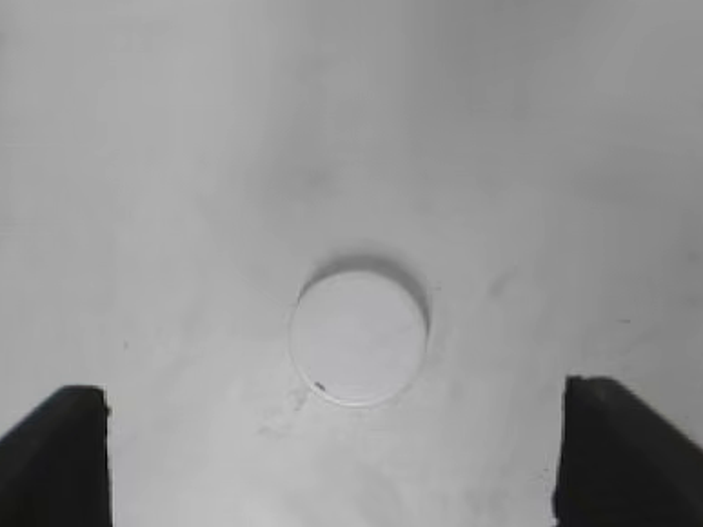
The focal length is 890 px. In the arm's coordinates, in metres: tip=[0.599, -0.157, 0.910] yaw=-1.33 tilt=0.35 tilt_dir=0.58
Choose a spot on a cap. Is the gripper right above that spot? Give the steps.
Cap: at (360, 338)
Going straight down, the gripper lands at: (380, 306)
Gap right in the picture ≈ -0.005 m
Gap up in the picture ≈ -0.009 m
Picture right, in the arm's axes = (cos(yaw), sin(yaw)) = (cos(-1.33), sin(-1.33)) = (0.238, -0.971)
Picture up, in the arm's axes = (-sin(yaw), cos(yaw)) = (0.971, 0.238)
Move = gap right · picture right + gap up · picture up = -0.005 · (0.238, -0.971) + (-0.009) · (0.971, 0.238) = (-0.010, 0.003) m
New position = tip + move = (0.599, -0.157) + (-0.010, 0.003) = (0.589, -0.154) m
Distance to move = √((-0.010)² + 0.003²) = 0.010 m
Lined up (within 0.02 m)? 0.010 < 0.02, so yes
